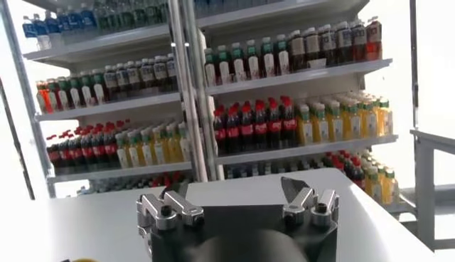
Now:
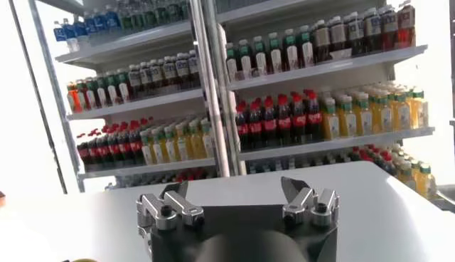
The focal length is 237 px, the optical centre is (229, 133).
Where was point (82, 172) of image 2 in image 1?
[53, 175]
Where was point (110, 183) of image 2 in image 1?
[83, 187]
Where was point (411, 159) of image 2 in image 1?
[377, 165]
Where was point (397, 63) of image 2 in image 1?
[366, 73]
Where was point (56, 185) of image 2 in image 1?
[22, 190]
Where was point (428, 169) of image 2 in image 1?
[392, 174]
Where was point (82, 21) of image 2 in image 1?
[55, 17]
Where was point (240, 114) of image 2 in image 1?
[218, 119]
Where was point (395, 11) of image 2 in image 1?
[364, 25]
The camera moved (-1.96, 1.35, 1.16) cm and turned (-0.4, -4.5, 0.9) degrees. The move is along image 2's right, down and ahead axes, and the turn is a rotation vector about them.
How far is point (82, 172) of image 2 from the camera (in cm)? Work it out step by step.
Same point in image 1: (53, 175)
Lens distortion: small
With the camera's turn undone = (53, 175) rotated by (0.4, 4.5, -0.9) degrees = (81, 174)
Shift in y = 174 - 172 = 2 px, too small to triangulate
Depth by eye ~ 141.6 cm
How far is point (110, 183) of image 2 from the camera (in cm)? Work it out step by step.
Same point in image 1: (83, 187)
Lens distortion: small
With the camera's turn undone = (83, 187) rotated by (0.4, 4.5, -0.9) degrees = (109, 185)
Shift in y = 185 - 183 = 2 px, too small to triangulate
Depth by eye ~ 159.8 cm
